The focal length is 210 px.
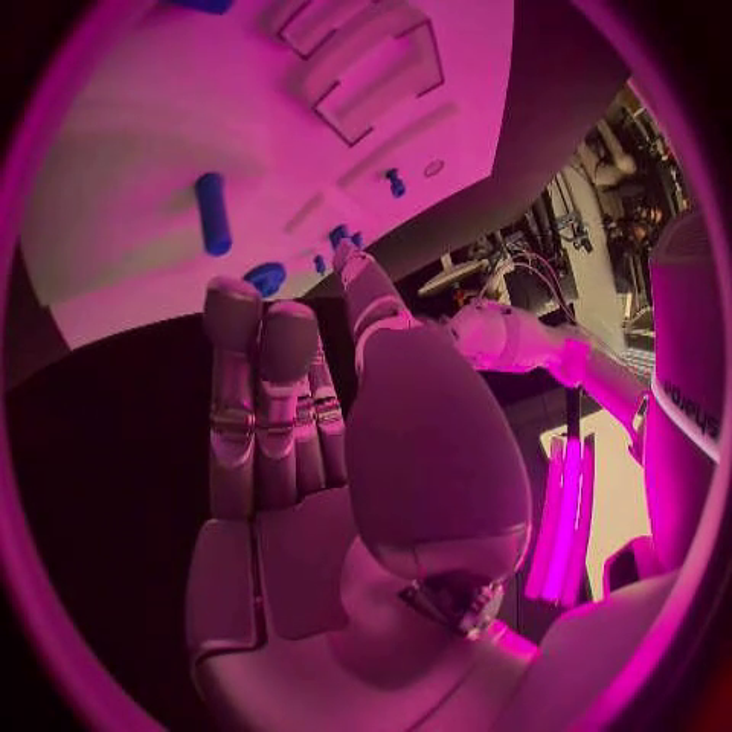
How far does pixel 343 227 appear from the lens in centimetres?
21.0

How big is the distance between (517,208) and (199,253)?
2.087 ft

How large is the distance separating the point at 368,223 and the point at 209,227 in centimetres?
20.3

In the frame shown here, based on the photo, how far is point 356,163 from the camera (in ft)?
0.44

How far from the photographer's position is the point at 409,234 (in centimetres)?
34.0

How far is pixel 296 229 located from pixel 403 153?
119 millimetres

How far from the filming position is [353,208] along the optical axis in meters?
0.19

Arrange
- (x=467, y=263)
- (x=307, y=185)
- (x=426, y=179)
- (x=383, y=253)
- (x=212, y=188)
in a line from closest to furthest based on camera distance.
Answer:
(x=212, y=188)
(x=307, y=185)
(x=426, y=179)
(x=383, y=253)
(x=467, y=263)

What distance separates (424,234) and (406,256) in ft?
0.37

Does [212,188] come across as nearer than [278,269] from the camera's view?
Yes

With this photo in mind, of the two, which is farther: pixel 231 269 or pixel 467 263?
pixel 467 263

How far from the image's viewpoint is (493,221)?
0.43 m

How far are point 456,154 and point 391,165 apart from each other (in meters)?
0.08

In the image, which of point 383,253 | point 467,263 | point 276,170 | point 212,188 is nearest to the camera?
point 212,188

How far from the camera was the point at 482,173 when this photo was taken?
7.87 inches

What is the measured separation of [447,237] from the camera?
0.44m

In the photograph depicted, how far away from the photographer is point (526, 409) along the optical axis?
238.0 cm

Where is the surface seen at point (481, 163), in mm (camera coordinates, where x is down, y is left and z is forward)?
(-198, -147, 180)

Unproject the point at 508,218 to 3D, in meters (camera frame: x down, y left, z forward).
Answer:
(-0.327, -0.410, 0.429)

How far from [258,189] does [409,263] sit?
1.640ft

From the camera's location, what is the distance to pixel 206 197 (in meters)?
0.08

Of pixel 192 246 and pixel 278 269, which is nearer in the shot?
pixel 192 246

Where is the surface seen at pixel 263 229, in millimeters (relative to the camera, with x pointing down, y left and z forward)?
(-101, 92, 162)
